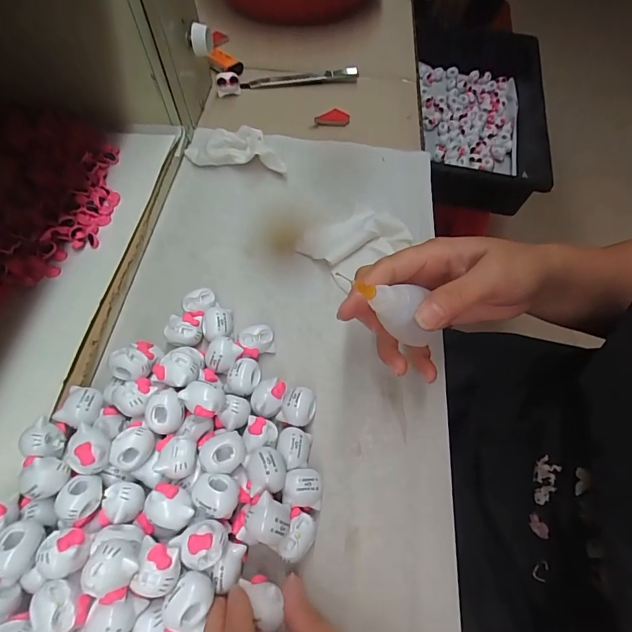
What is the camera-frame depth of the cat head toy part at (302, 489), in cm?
23.3
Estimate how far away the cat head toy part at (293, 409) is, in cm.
25.7
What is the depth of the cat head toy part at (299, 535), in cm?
22.2
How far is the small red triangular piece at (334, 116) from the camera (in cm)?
41.5
